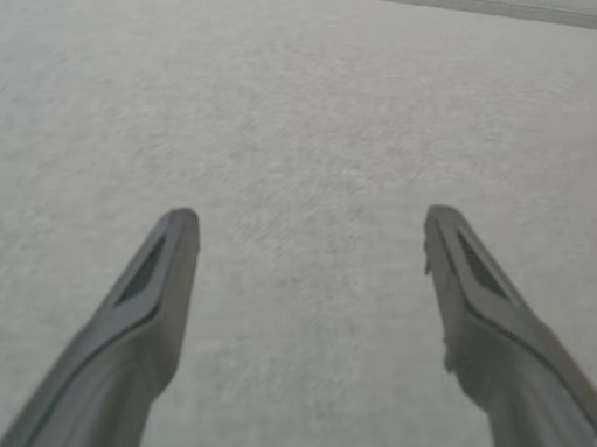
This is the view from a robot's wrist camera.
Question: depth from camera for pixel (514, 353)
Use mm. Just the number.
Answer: 76

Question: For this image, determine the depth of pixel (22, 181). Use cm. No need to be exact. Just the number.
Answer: 21

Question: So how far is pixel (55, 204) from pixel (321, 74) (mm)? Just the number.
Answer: 152

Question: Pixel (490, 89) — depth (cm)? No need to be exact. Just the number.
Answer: 31

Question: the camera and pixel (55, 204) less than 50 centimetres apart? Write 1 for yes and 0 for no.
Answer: 1

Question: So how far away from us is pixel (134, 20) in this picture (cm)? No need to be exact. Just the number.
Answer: 32

